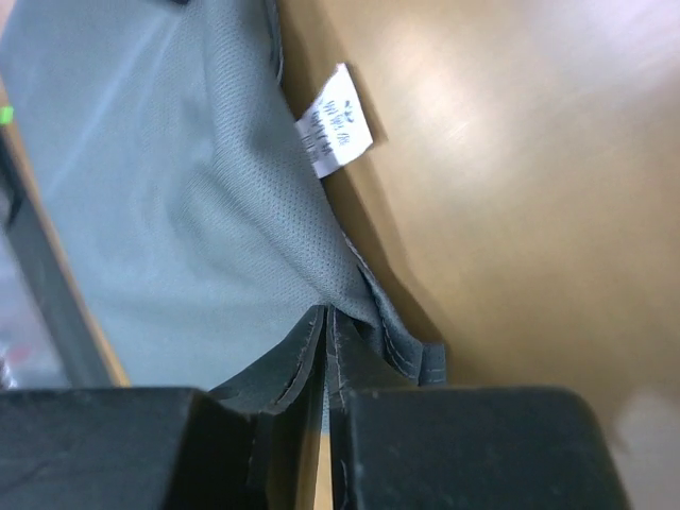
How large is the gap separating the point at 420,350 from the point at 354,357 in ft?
0.136

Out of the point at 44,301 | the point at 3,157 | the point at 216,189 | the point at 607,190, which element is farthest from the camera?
the point at 44,301

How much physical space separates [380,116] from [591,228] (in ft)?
0.205

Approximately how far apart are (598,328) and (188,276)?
171 millimetres

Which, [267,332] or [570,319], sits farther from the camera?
[267,332]

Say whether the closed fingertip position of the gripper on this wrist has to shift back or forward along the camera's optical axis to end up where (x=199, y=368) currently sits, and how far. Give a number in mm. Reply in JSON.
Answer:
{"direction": "forward", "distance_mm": 77}

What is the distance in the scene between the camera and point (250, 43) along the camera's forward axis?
13.1 centimetres

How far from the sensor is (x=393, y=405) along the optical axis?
33mm

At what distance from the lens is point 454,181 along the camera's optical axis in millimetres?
113

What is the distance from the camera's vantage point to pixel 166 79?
0.174 metres

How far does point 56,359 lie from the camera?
1.338ft

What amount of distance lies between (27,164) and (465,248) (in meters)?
0.338

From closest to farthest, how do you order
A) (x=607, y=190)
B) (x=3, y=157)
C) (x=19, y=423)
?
(x=19, y=423), (x=607, y=190), (x=3, y=157)

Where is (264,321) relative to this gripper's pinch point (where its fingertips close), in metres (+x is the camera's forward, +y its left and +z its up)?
(0.029, 0.028, -0.008)

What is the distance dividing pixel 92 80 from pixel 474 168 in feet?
0.671

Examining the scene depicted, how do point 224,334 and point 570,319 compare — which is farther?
point 224,334

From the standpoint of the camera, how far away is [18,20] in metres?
0.240

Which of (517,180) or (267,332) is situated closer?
(517,180)

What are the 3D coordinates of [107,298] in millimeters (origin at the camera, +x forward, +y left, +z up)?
(269, 151, -26)

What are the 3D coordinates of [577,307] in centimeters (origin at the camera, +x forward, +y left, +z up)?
(10.2, -5.8, -1.2)

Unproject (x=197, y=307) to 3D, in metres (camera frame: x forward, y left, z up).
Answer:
(0.207, 0.072, -0.024)

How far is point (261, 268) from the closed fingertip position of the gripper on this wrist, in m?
0.034

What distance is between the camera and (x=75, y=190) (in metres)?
0.258

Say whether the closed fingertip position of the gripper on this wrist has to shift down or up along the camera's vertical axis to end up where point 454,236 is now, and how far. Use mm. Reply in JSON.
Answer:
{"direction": "up", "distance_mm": 25}

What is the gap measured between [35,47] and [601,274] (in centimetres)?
30.1

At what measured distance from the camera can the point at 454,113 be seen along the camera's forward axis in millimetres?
107

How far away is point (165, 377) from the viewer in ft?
0.839
